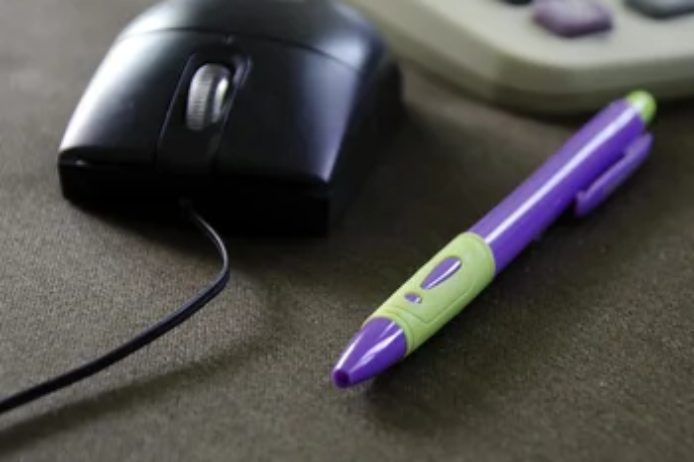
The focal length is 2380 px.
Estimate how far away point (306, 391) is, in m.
0.461
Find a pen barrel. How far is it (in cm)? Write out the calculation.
Position in the image: (558, 181)
Edges: (490, 248), (635, 108)
Span in pixels = √((635 - 490)² + (248 - 108)²) = 202 px
Physical span ≈ 4.4 cm
Distance = focal length · physical span / span in pixels = 2380 · 4.4 / 202 = 51.8 cm
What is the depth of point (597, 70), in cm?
56.6
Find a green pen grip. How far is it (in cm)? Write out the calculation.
Position in the image: (443, 292)
Edges: (401, 328), (486, 244)
Span in pixels = √((486 - 401)² + (328 - 244)²) = 120 px
Physical span ≈ 2.4 cm
Distance = focal length · physical span / span in pixels = 2380 · 2.4 / 120 = 47.6 cm
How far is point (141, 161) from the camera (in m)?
0.505
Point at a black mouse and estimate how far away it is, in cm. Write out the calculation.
Position in the image: (236, 110)
Edges: (62, 141), (399, 78)
Span in pixels = √((399 - 62)² + (141 - 78)²) = 343 px
Physical span ≈ 7.4 cm
Distance = focal length · physical span / span in pixels = 2380 · 7.4 / 343 = 51.3 cm
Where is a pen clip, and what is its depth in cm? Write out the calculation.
Position in the image: (613, 177)
Edges: (576, 213), (651, 137)
Span in pixels = √((651 - 576)² + (213 - 137)²) = 107 px
Physical span ≈ 2.4 cm
Distance = focal length · physical span / span in pixels = 2380 · 2.4 / 107 = 53.4 cm
